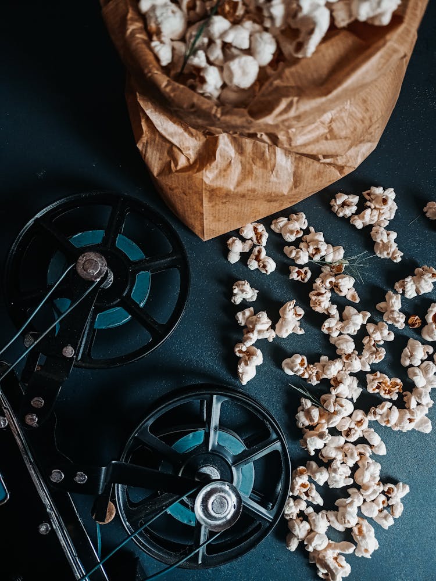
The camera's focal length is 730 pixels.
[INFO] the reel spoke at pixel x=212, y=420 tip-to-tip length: 38 millimeters
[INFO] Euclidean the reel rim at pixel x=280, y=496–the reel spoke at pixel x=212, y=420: 72 millimeters
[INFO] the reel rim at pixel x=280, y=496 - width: 125 millimeters
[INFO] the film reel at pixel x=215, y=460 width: 127 millimeters
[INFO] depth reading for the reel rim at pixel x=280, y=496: 503 millimeters
